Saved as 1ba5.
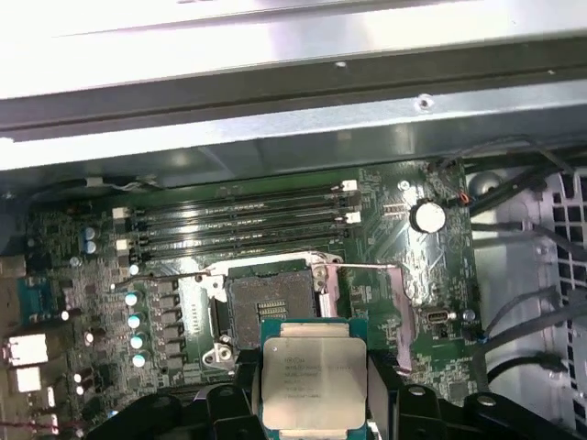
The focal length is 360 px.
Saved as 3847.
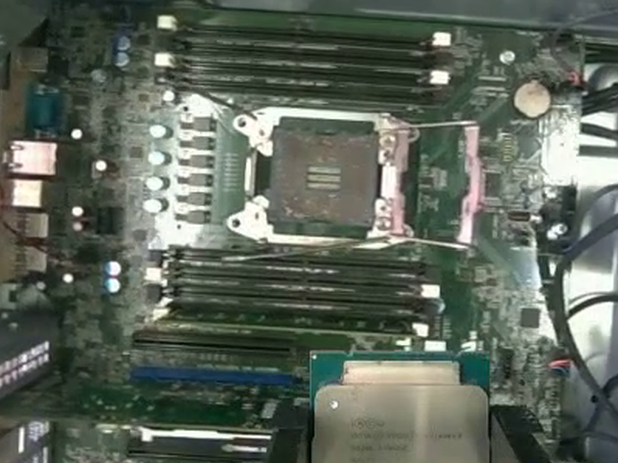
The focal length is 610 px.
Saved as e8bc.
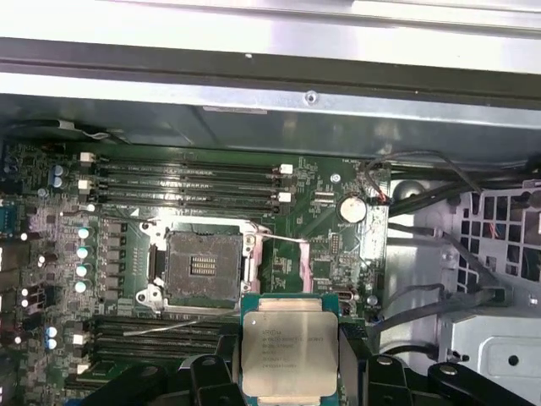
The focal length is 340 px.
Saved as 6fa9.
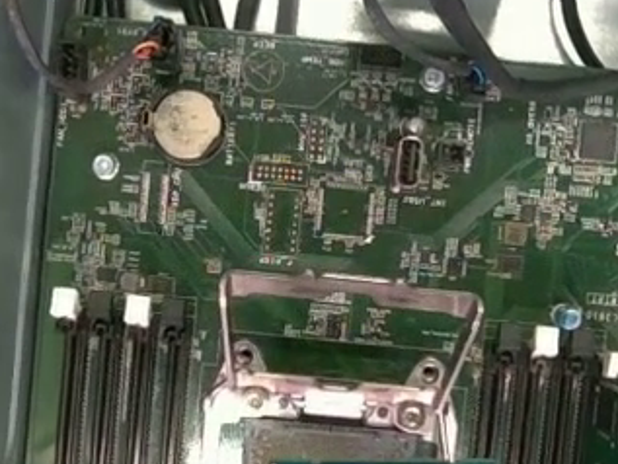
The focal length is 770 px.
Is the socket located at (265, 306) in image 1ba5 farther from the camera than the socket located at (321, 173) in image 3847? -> no
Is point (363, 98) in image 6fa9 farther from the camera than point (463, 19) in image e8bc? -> no
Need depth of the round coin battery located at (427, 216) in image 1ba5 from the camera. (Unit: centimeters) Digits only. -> 25
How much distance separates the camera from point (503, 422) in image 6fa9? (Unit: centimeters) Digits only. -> 23
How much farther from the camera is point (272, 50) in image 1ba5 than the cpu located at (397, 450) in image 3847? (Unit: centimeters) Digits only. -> 13
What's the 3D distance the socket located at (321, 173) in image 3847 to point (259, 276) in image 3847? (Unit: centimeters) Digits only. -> 7
